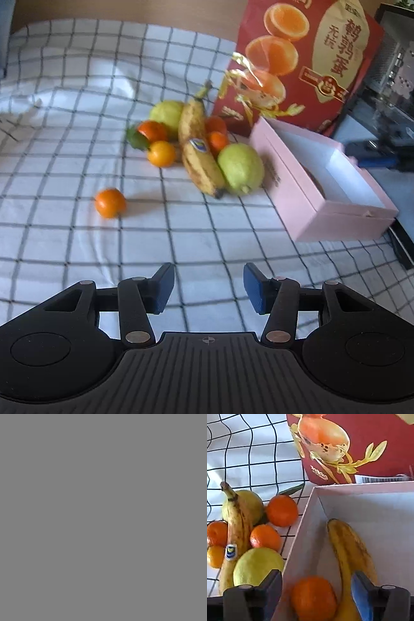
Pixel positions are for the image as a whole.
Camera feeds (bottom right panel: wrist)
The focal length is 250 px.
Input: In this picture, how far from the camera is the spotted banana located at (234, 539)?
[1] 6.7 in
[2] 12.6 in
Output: 2
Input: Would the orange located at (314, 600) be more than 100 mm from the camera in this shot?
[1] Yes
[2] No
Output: 1
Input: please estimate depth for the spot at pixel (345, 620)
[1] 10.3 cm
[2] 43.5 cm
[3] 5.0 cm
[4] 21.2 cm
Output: 4
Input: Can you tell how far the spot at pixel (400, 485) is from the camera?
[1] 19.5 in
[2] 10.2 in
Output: 2
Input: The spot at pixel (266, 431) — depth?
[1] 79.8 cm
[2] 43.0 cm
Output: 2
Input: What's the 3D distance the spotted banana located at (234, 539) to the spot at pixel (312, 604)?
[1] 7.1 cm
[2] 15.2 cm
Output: 2
